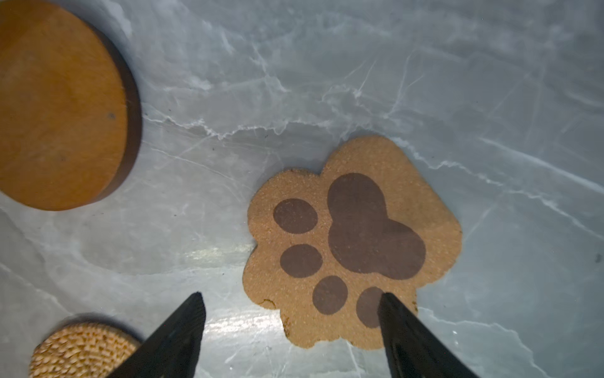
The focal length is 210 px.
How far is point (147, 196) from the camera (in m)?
0.134
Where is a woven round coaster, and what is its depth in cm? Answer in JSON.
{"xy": [85, 349], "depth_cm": 14.9}
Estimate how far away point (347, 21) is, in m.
0.111
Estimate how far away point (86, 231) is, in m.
0.141
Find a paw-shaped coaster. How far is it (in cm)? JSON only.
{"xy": [355, 231], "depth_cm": 12.2}
